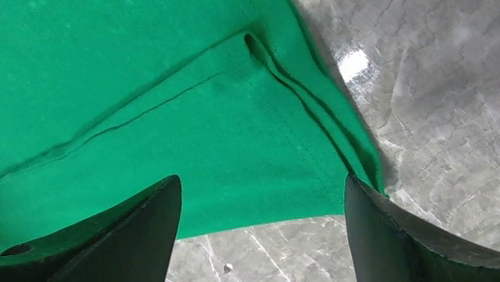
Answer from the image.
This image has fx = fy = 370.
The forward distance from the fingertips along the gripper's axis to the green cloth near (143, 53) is 7 centimeters.
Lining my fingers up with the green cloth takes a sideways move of 6 centimeters to the left.
